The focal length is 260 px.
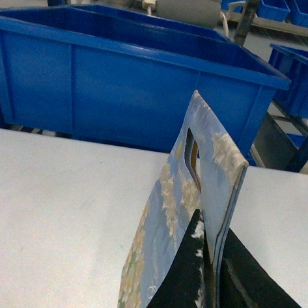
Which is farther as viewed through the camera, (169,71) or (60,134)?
(60,134)

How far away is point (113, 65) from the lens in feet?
1.311

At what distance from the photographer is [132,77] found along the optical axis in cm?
40.6

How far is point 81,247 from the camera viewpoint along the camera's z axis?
27.7 cm

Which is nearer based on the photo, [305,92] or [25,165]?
[25,165]

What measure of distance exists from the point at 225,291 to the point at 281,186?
1.163 feet

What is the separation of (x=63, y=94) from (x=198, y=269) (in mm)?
412

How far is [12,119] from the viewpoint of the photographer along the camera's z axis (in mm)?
460

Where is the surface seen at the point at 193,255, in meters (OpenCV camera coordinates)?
(0.011, 0.028, 0.071)

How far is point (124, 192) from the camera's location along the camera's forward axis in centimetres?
33.9

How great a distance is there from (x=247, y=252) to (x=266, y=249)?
270 mm

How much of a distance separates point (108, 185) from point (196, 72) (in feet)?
0.690

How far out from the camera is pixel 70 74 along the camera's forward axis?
0.411 metres

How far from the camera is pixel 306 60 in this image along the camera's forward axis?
2.312 feet

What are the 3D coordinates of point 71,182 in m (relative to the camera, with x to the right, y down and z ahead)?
(-0.103, 0.036, 0.341)

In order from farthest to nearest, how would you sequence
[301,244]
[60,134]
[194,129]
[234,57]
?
[234,57] > [60,134] > [301,244] > [194,129]

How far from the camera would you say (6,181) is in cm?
33.1
